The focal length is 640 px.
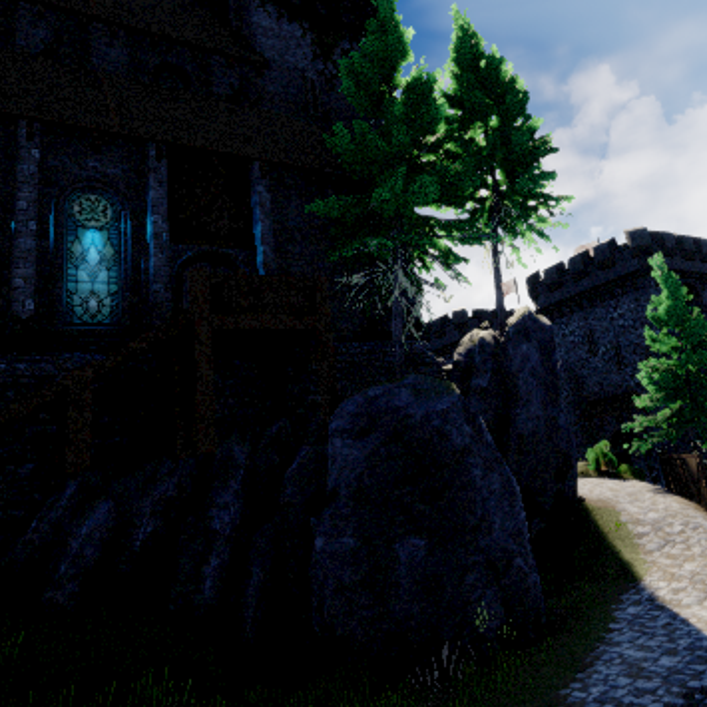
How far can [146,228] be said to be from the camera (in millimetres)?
17990

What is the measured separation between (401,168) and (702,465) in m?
14.3

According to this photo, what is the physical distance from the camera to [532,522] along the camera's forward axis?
21743 mm

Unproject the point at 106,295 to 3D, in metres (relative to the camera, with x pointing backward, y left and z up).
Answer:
(-17.21, 6.09, 1.59)

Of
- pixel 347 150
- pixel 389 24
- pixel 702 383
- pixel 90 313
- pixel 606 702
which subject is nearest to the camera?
pixel 606 702

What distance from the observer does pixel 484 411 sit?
1967 centimetres

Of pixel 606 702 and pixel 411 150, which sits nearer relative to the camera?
pixel 606 702

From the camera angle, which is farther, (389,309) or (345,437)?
(389,309)

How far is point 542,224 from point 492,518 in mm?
12485

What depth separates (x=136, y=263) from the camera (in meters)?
17.7

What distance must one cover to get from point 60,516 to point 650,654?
11805mm

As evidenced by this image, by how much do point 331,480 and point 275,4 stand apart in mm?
20570

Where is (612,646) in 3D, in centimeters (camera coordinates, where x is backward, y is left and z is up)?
(-1349, -546, -603)

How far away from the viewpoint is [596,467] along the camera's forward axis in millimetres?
30915

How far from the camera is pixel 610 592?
57.1 ft

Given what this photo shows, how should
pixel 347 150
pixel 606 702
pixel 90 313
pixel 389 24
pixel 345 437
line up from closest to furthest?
pixel 606 702
pixel 345 437
pixel 90 313
pixel 347 150
pixel 389 24

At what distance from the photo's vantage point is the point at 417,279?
19.8 meters

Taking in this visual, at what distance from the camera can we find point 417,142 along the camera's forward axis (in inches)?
729

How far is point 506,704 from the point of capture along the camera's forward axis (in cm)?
1170

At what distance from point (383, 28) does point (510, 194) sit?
6975 millimetres

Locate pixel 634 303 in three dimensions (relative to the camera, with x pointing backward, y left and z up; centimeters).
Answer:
(-4204, -1966, 347)

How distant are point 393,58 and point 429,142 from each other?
295cm

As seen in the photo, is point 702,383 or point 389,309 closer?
point 389,309
